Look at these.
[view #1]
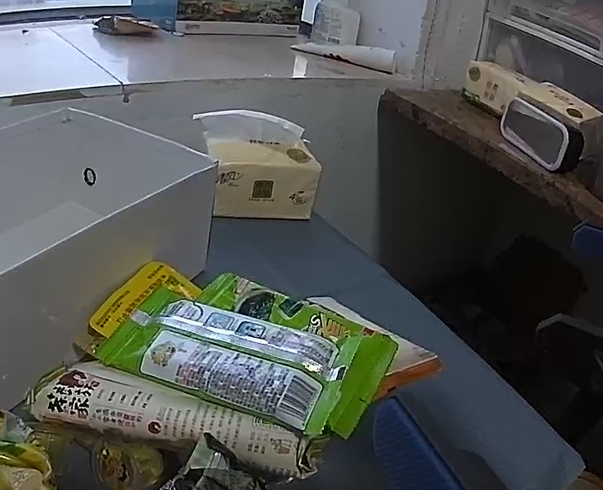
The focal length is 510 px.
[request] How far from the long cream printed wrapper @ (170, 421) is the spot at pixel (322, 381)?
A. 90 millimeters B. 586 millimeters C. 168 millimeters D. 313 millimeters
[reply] A
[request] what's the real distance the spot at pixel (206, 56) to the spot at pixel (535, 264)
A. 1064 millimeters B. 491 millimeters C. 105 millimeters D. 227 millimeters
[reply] A
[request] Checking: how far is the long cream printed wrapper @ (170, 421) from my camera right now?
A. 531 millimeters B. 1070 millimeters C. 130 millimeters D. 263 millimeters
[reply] D
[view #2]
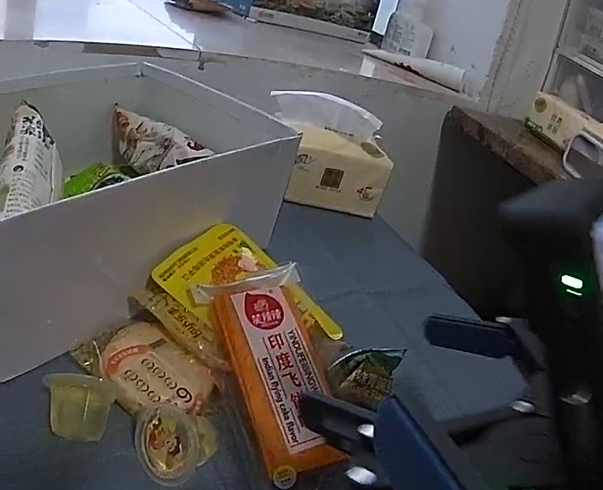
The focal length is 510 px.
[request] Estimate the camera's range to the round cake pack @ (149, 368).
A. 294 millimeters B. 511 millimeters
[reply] A
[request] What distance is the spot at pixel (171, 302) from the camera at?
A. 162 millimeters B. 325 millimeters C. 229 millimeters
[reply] B
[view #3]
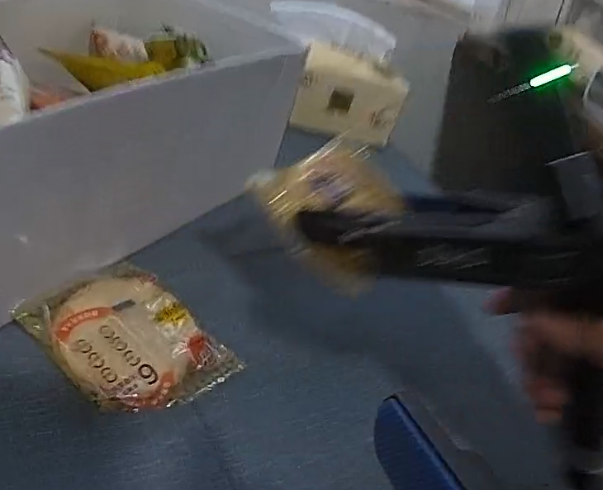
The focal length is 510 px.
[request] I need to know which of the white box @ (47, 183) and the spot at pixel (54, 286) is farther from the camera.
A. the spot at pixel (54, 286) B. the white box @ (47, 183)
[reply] A
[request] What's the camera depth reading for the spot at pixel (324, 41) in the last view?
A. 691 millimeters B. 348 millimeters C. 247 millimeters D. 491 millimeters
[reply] D
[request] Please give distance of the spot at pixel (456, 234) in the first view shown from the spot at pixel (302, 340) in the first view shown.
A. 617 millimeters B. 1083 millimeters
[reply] B
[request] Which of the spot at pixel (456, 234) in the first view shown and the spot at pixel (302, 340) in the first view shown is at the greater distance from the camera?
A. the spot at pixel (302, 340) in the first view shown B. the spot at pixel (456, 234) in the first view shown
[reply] B
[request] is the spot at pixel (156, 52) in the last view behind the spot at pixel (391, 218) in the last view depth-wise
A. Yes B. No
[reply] A
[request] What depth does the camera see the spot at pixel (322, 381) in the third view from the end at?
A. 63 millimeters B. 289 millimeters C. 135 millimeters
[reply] B
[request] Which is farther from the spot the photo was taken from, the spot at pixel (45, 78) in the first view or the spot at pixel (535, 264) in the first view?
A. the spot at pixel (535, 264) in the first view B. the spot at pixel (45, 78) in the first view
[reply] A
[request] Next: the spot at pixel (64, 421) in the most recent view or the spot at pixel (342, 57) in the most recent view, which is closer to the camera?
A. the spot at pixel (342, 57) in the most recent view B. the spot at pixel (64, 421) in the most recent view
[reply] B
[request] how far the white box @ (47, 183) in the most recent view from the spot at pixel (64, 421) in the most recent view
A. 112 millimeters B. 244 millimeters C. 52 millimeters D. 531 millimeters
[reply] A
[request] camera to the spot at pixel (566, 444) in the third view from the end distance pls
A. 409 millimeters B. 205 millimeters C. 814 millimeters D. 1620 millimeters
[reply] A
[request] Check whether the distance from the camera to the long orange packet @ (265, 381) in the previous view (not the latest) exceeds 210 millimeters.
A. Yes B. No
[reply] A
